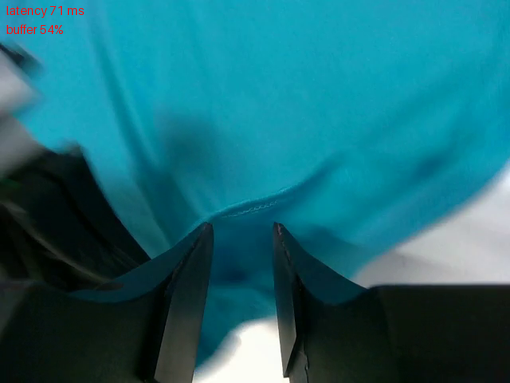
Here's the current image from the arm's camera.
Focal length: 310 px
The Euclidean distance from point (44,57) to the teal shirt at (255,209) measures 0.27 metres.
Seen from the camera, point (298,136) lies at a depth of 0.19 metres.
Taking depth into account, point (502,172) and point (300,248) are 0.11 metres apart.
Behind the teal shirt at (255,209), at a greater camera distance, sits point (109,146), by 0.06 metres.
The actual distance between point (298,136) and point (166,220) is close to 0.13 metres.
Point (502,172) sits 0.15 metres from the camera.
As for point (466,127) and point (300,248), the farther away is point (466,127).
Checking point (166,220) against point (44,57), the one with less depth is point (166,220).
